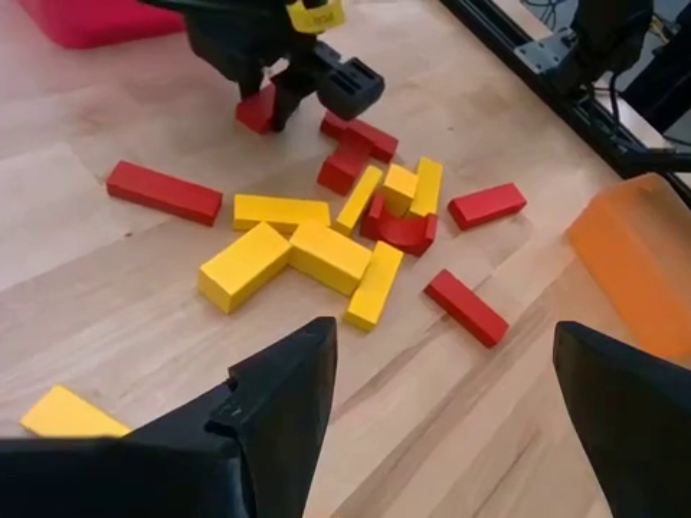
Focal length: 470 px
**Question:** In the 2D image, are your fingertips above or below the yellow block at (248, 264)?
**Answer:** below

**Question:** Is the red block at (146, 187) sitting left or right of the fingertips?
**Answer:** left

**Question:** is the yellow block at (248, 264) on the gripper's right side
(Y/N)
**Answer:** N

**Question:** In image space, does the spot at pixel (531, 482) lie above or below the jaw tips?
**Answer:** below

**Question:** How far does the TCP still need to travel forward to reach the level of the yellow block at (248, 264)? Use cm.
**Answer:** 20.7 cm

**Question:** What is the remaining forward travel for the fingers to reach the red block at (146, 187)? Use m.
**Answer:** 0.238 m

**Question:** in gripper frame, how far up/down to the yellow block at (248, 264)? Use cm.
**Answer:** 5.5 cm down

